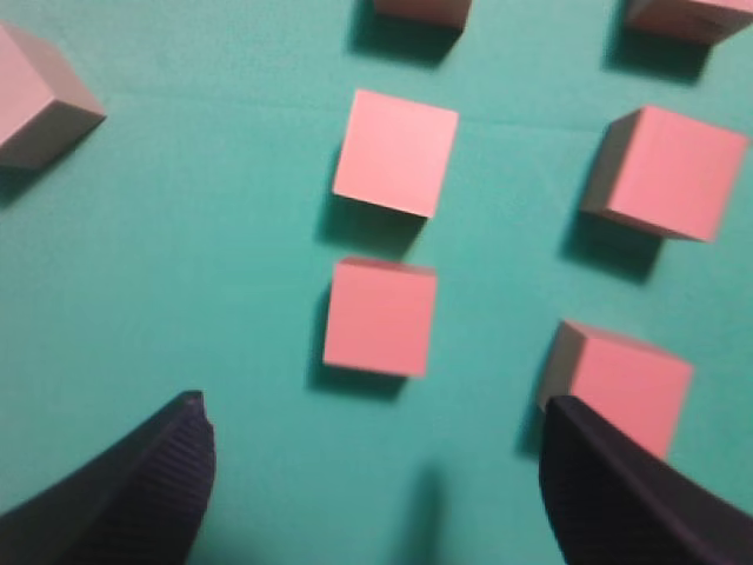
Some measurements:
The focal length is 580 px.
1. open gripper how much for the cube at pixel [398, 140]? [metres]
0.029 m
